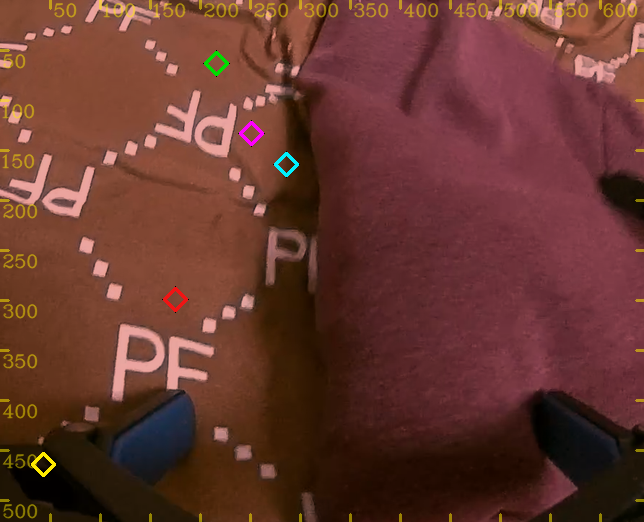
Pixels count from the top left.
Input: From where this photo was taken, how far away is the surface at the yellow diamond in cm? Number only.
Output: 8.2
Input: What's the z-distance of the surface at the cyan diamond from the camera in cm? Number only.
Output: 21.5
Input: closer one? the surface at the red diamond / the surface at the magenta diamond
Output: surface at the red diamond
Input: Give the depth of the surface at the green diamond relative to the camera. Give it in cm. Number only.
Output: 22.4
